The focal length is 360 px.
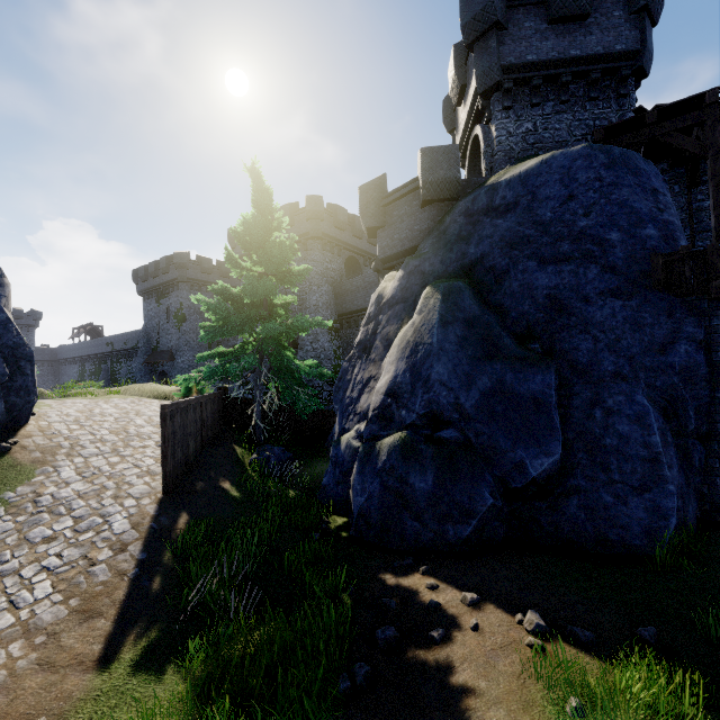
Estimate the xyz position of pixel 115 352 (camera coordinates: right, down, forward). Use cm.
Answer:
(-3870, -116, 5694)

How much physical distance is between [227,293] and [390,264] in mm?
6630

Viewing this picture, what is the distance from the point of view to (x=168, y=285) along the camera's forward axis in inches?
1640

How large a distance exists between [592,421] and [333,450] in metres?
6.55

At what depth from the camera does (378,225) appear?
15203 millimetres

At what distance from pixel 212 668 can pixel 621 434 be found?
779 cm

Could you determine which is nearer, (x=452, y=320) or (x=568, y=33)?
(x=452, y=320)

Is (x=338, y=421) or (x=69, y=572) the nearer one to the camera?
(x=69, y=572)

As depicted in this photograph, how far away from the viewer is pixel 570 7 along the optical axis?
12.4 metres

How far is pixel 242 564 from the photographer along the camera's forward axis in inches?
251

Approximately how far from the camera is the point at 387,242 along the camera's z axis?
49.6 ft

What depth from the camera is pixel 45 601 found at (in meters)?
5.07

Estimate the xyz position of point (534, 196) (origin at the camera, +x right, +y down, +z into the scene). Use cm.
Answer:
(495, -463, 1019)

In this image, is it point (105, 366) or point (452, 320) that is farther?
point (105, 366)

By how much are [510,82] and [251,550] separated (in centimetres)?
1675

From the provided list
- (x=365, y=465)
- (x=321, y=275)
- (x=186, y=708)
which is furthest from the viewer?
(x=321, y=275)

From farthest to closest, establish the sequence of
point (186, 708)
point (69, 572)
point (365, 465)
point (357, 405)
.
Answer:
point (357, 405) → point (365, 465) → point (69, 572) → point (186, 708)

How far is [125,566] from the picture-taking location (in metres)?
5.84

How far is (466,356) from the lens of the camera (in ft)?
26.9

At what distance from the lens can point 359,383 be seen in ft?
37.3

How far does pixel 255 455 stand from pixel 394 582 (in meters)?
6.71

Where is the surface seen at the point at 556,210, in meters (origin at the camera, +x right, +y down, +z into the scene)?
(5.22, -3.96, 9.57)

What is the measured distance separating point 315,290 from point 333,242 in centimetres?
466
